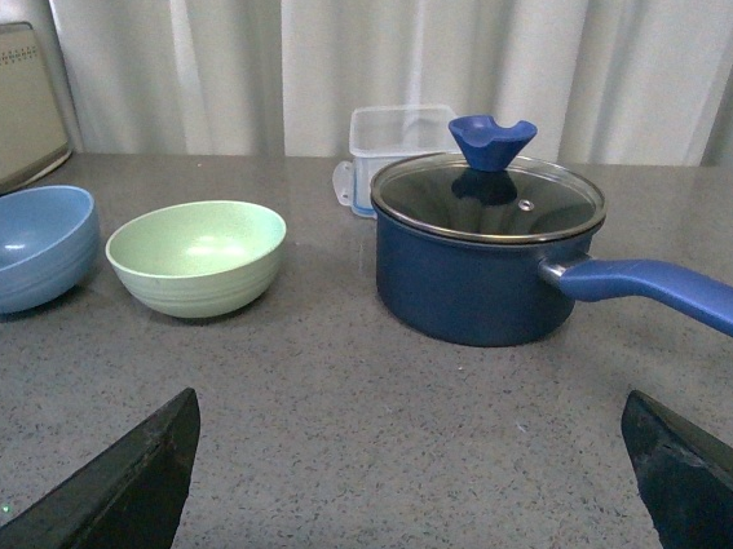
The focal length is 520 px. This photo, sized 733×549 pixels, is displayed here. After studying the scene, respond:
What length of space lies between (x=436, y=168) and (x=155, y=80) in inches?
19.98

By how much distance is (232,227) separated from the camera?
448mm

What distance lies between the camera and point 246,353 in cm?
35.6

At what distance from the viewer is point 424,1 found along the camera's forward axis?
64.0cm

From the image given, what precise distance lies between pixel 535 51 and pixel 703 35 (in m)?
0.205

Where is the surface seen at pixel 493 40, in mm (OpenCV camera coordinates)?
(166, -307, 682)

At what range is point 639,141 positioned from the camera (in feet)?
2.358

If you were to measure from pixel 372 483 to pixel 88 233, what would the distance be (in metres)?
0.289

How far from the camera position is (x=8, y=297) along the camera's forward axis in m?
0.370

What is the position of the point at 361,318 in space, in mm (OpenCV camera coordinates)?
(-4, 34, 394)

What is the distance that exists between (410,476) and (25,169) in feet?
2.076

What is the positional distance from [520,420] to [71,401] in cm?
27.5

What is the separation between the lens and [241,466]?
27.2 cm

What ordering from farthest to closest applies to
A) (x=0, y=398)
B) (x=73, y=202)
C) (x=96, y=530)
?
(x=73, y=202), (x=0, y=398), (x=96, y=530)

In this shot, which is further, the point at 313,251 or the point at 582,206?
the point at 313,251

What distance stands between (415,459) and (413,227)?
0.469 feet

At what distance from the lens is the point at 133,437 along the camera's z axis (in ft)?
0.268

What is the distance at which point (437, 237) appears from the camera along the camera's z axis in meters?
0.323

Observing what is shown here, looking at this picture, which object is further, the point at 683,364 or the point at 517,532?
the point at 683,364

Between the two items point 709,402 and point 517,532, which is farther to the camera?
point 709,402

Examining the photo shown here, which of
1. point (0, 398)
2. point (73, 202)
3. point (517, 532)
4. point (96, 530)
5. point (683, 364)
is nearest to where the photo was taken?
point (96, 530)

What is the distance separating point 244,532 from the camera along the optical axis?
0.783ft

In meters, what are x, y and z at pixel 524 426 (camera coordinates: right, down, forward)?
(0.092, 0.089, 0.298)
